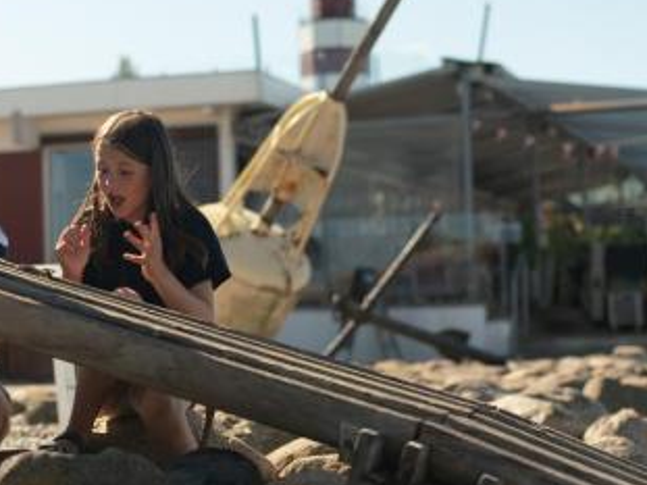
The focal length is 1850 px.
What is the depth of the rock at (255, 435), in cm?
734.8
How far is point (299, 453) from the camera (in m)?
5.852
